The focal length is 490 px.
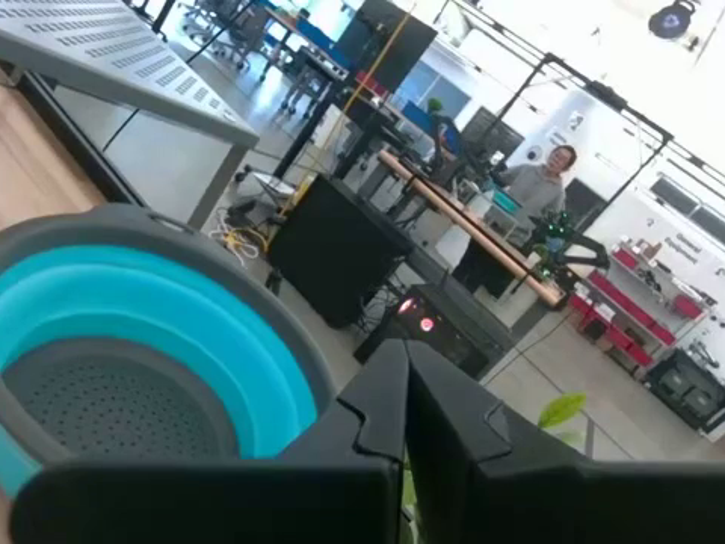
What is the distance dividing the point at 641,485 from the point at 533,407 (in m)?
3.681

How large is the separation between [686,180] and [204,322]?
456.2 centimetres

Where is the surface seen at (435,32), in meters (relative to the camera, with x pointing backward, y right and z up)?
(-2.809, 0.423, 1.379)

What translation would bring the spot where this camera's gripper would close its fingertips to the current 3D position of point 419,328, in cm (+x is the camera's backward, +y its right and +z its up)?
(-230.5, 26.9, -26.0)

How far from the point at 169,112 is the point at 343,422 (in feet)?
0.945

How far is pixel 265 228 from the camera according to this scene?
117.09 inches

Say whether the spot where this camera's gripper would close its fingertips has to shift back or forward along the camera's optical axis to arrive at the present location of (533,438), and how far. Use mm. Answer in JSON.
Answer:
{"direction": "back", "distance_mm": 45}

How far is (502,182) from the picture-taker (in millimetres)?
3096

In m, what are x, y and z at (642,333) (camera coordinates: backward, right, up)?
(-4.376, 2.537, -0.554)

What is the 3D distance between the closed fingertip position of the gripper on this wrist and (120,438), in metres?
0.232

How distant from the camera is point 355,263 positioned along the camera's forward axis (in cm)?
259.6

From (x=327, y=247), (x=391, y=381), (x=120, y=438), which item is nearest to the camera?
(x=391, y=381)

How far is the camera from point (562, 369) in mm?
4256

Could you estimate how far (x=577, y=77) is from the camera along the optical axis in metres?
3.015

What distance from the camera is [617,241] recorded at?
4.223 metres

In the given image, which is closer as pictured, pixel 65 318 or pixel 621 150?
pixel 65 318

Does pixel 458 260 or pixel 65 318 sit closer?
pixel 65 318

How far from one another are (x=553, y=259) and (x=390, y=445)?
3037mm

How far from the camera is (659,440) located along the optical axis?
4320mm

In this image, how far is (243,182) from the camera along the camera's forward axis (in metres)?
3.372

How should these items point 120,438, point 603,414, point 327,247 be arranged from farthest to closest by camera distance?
point 603,414
point 327,247
point 120,438

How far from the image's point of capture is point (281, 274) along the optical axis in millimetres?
2721

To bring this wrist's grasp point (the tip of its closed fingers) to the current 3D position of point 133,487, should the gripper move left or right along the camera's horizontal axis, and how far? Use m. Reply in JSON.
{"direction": "left", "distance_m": 0.027}

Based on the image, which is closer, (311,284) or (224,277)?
(224,277)

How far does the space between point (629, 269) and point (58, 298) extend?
467.1 centimetres

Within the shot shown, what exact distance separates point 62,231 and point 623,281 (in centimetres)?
480.6

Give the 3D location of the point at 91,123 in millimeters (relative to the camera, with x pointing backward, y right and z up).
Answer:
(-530, -294, 162)
